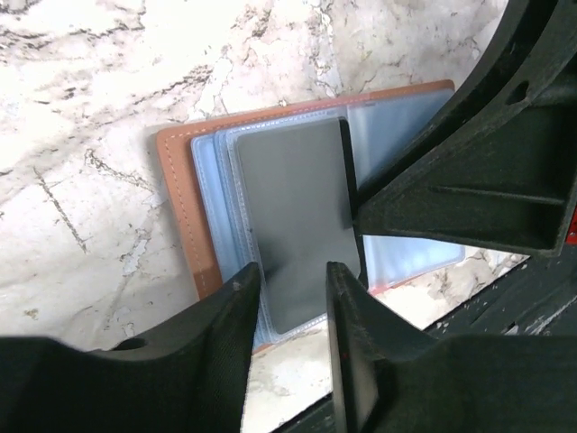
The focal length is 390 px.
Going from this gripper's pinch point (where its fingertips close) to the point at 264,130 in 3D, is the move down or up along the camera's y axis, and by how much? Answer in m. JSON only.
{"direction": "up", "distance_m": 0.054}

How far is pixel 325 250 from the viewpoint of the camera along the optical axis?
0.18 metres

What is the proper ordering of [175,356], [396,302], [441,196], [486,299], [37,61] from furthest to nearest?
[486,299]
[396,302]
[441,196]
[37,61]
[175,356]

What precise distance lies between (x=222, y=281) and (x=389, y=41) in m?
0.14

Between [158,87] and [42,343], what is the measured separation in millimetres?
127

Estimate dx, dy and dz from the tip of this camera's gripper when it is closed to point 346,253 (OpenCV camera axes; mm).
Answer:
(26, -3, 34)

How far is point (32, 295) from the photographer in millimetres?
138

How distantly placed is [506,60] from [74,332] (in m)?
0.20

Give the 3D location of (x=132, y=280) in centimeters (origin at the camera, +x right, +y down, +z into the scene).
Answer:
(-5.9, 2.4, 15.3)

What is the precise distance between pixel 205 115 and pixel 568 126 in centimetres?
13.3

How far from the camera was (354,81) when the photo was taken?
0.601 ft

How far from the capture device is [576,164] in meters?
0.13

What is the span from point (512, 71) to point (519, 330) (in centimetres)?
22.2

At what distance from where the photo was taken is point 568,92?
12.3 cm

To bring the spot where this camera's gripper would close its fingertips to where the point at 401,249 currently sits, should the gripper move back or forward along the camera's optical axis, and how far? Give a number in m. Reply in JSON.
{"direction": "forward", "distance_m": 0.053}

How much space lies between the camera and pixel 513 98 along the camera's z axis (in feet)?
0.43

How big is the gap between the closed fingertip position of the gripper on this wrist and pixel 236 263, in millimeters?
25

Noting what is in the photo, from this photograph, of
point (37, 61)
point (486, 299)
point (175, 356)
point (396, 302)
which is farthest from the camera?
point (486, 299)

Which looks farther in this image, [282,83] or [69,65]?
[282,83]

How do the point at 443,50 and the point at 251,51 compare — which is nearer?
the point at 251,51

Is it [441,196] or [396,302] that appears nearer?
[441,196]

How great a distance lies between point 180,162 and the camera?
0.483ft

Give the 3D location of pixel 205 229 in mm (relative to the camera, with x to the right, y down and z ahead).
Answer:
(-32, 5, 154)

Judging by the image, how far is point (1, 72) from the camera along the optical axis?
0.12m

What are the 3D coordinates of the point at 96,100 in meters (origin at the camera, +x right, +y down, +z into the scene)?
(-0.065, -0.039, 0.137)

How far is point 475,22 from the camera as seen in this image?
8.38 inches

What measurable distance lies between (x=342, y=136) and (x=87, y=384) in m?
0.15
